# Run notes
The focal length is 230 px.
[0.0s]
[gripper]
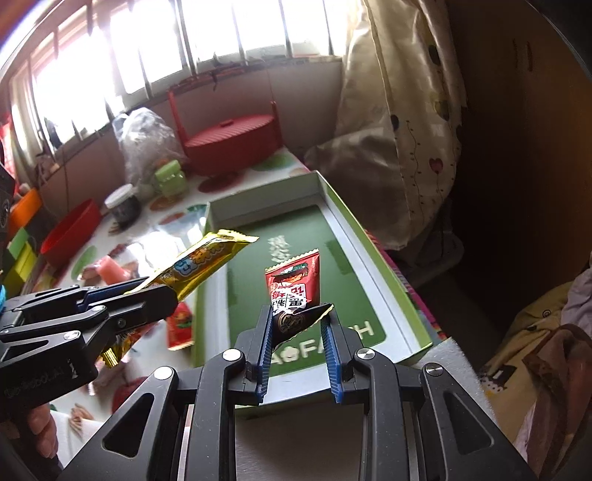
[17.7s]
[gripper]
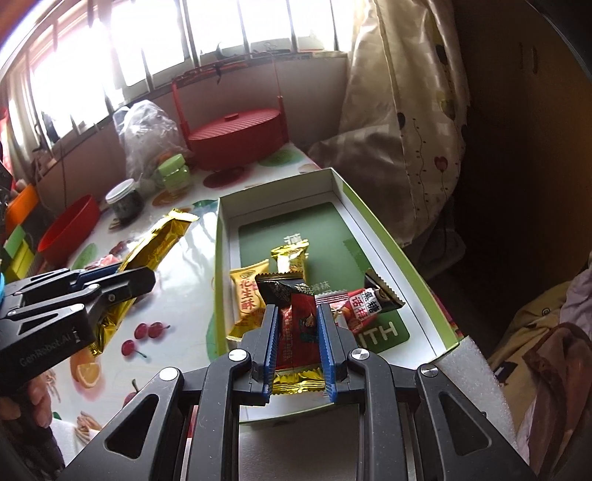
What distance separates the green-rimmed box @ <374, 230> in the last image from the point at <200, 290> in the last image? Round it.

18 centimeters

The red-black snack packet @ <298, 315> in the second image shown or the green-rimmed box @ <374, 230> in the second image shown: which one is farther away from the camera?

the green-rimmed box

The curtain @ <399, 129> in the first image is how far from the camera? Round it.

45 centimeters

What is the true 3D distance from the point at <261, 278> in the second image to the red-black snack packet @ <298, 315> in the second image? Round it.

3 centimeters

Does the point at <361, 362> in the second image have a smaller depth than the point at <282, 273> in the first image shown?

yes

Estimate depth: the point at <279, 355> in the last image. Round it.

10 centimeters

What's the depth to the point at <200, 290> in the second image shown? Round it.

21 centimeters

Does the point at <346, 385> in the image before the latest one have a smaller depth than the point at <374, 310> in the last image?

yes

